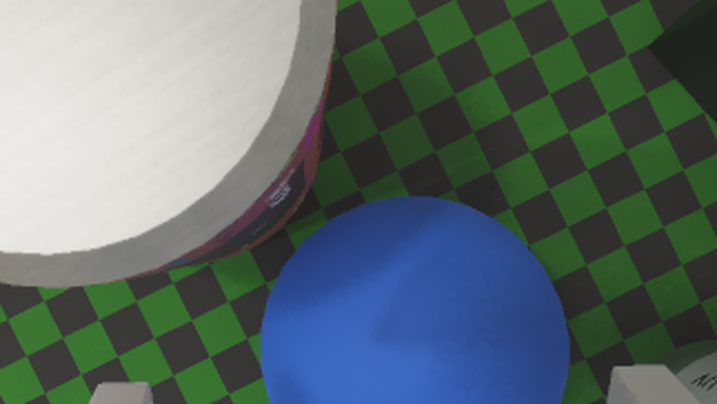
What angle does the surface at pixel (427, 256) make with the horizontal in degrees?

37 degrees

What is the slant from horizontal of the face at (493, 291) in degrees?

35 degrees

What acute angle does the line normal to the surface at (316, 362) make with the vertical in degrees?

38 degrees

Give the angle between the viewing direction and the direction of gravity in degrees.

5 degrees

